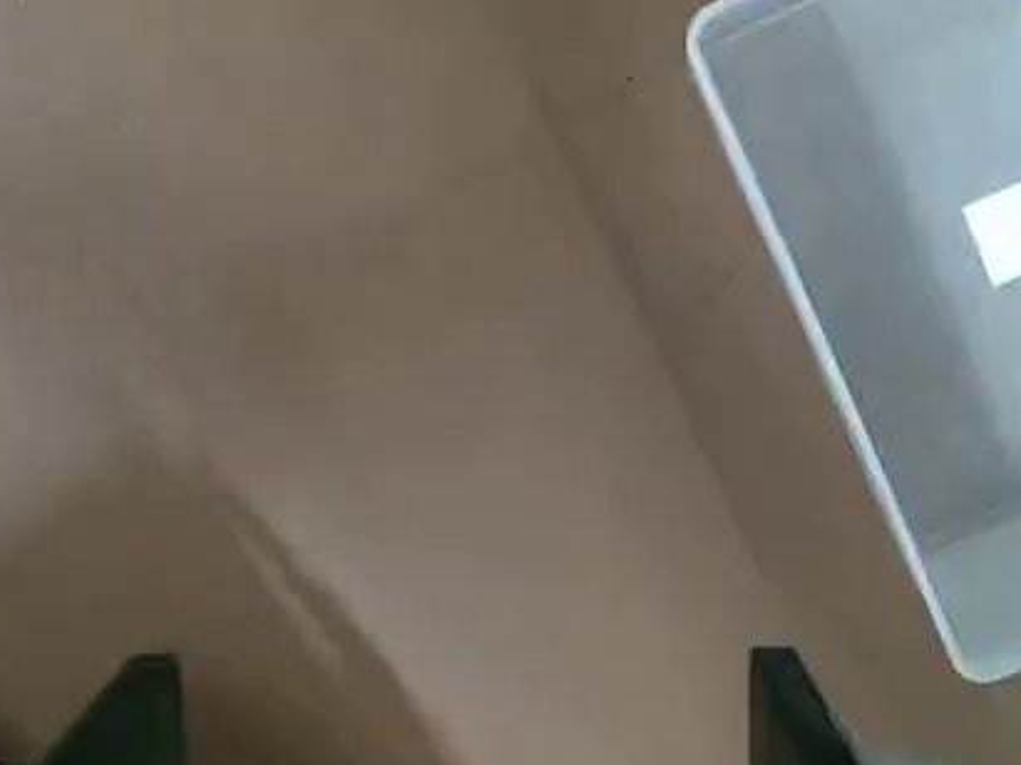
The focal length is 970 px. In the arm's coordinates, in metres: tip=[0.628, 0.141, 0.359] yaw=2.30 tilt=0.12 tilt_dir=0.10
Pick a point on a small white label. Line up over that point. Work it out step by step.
Small white label: pixel (1007, 222)
Where the gripper would land: (560, 281)
Gap right in the picture ≈ 0.224 m
Gap up in the picture ≈ 0.030 m
Picture right, in the arm's axes = (cos(yaw), sin(yaw)) = (cos(2.30), sin(2.30)) = (-0.666, 0.746)
Picture up, in the arm's axes = (-sin(yaw), cos(yaw)) = (-0.746, -0.666)
Move = gap right × picture right + gap up × picture up = 0.224 × (-0.666, 0.746) + 0.030 × (-0.746, -0.666) = (-0.172, 0.147) m
Target = tip + move = (0.628, 0.141) + (-0.172, 0.147) = (0.456, 0.288) m
Length of the move = √((-0.172)² + 0.147²) = 0.226 m
Lined up before the move (within 0.02 m)? 0.226 ≥ 0.02, so no
